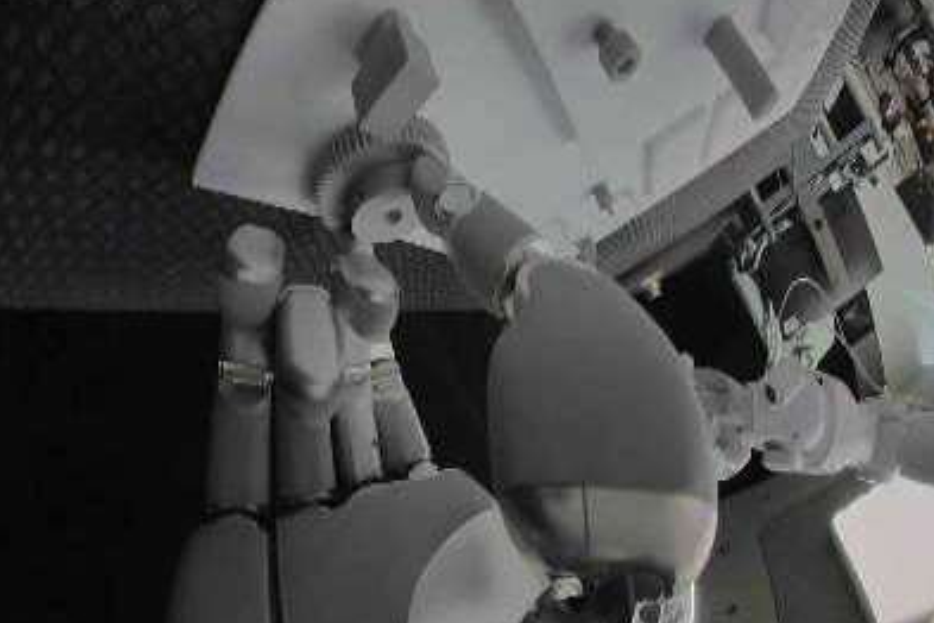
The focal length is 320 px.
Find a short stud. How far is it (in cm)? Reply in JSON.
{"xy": [619, 48], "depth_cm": 8.0}
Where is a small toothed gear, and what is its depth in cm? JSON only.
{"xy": [352, 162], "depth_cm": 11.1}
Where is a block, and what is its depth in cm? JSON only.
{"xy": [398, 67], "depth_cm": 6.9}
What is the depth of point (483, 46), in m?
0.098
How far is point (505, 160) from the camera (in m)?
0.163
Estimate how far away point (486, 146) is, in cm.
14.7
